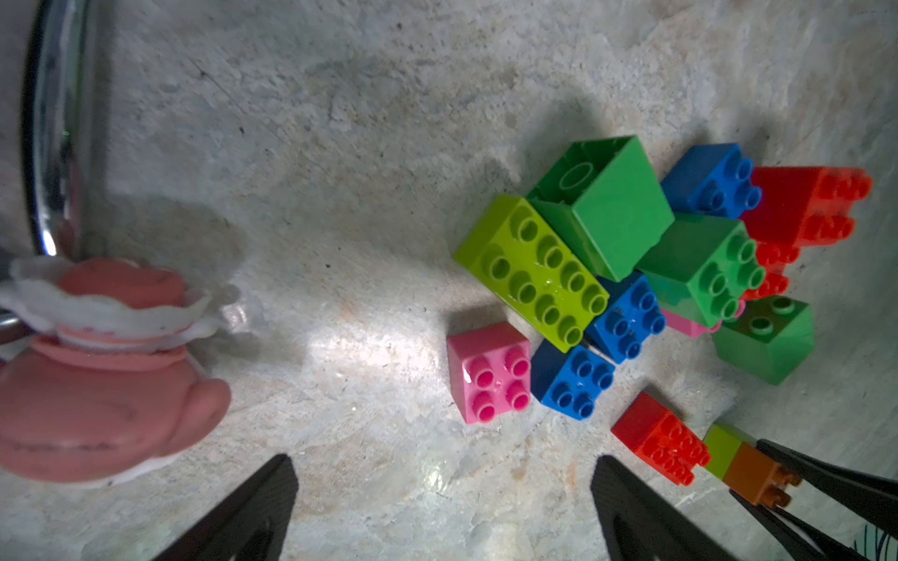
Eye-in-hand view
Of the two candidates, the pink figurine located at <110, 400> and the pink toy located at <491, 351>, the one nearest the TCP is the pink toy.
